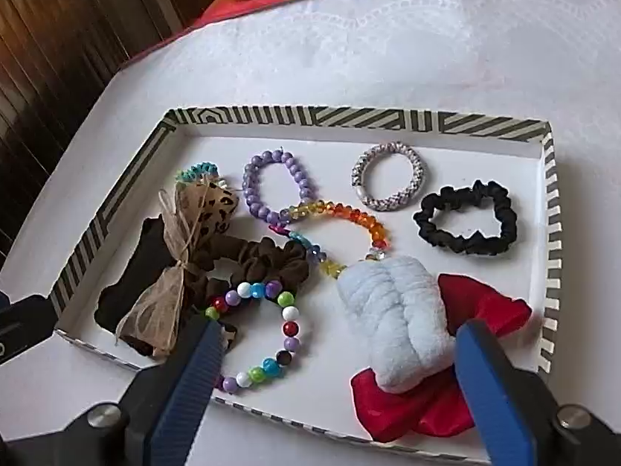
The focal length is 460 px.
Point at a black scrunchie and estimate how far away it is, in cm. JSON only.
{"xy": [476, 244], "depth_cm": 26.3}
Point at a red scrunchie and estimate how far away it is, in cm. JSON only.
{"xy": [435, 409], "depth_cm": 20.3}
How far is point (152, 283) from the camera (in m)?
0.273
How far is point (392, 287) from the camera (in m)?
0.229
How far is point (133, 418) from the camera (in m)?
0.075
